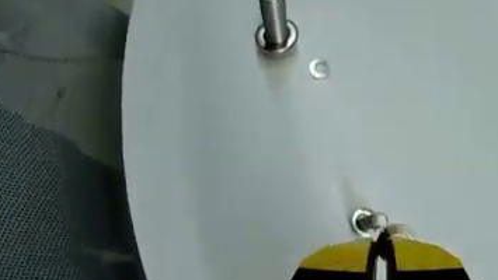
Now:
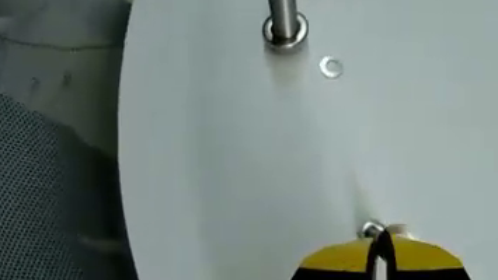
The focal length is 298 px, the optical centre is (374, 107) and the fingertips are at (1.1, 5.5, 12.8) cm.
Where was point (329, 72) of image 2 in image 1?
[317, 74]
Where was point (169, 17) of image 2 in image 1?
[166, 28]
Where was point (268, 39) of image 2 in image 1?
[261, 45]
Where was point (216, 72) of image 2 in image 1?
[213, 77]
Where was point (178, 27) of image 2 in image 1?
[176, 37]
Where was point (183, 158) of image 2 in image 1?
[184, 160]
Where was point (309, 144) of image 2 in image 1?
[302, 142]
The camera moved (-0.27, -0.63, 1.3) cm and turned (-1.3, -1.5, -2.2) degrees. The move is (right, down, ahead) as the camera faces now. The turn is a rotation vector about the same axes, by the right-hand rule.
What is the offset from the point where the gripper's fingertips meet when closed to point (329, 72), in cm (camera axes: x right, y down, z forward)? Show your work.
In image 1: (317, 74)
Lens distortion: small
With the camera's turn undone = (317, 74) rotated by (1.3, 1.5, 2.2) degrees = (326, 65)
Disparity in y = 65 - 72 = -7 px, too small to triangulate
Depth by eye ≈ 22.3 cm
Right of the camera = (x - centre x) * depth / focal length = (329 - 374) * 22.3 / 298 = -3.4 cm
Down from the camera = (y - centre y) * depth / focal length = (72 - 107) * 22.3 / 298 = -2.6 cm
Offset = (right, down, depth) - fingertips = (-3.4, -2.6, 22.3) - (1.1, 5.5, 12.8) = (-4.5, -8.1, 9.5) cm
Would the fingertips close on that exact spot? no
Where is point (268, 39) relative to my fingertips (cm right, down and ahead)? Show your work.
In image 1: (261, 45)
Lens distortion: small
With the camera's turn undone = (261, 45) rotated by (1.3, 1.5, 2.2) degrees = (272, 34)
Disparity in y = 34 - 39 = -5 px, too small to triangulate
Depth by eye ≈ 20.8 cm
Right of the camera ≈ -7.9 cm
Down from the camera ≈ -5.0 cm
Offset = (right, down, depth) - fingertips = (-7.9, -5.0, 20.8) - (1.1, 5.5, 12.8) = (-9.0, -10.5, 8.0) cm
Would the fingertips close on that exact spot? no
